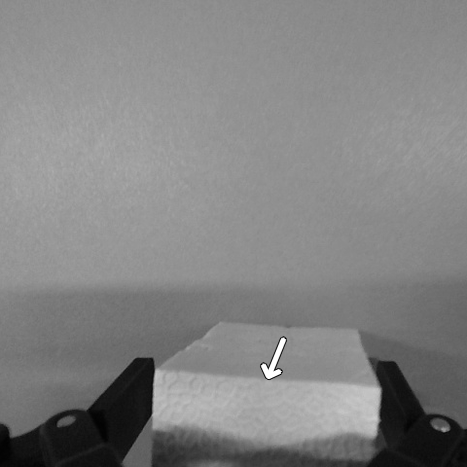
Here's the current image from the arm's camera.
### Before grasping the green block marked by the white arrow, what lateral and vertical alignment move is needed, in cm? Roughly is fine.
0 centimeters right, 3 centimeters up

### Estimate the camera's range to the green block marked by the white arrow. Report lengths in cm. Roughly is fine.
10 centimeters

